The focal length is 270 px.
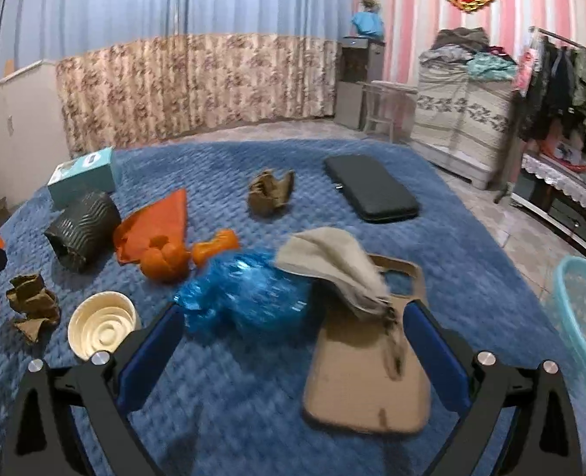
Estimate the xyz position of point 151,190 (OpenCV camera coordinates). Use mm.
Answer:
(-194, -64, 329)

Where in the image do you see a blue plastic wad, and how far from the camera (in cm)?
(243, 290), 15.4 cm

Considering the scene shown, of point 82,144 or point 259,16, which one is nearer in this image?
point 82,144

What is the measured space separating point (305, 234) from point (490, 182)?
215.8 centimetres

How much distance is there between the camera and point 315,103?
273.8 centimetres

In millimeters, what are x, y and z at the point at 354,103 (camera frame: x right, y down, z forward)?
(651, -1398, 2514)

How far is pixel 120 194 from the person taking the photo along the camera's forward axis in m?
0.317

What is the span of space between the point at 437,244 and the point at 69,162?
1.718 ft

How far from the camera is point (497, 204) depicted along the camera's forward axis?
1.466 metres

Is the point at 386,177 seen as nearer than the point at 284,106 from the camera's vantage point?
Yes

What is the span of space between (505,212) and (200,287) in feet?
6.310

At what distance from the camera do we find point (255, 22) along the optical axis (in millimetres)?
1894

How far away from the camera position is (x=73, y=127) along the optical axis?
1.502m

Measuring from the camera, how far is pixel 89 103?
151.2 cm

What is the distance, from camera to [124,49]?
1425 mm

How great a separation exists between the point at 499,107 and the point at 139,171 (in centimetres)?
203.2

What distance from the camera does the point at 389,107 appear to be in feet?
7.616

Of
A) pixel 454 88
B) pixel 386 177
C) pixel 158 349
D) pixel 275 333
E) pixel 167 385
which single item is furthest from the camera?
pixel 454 88
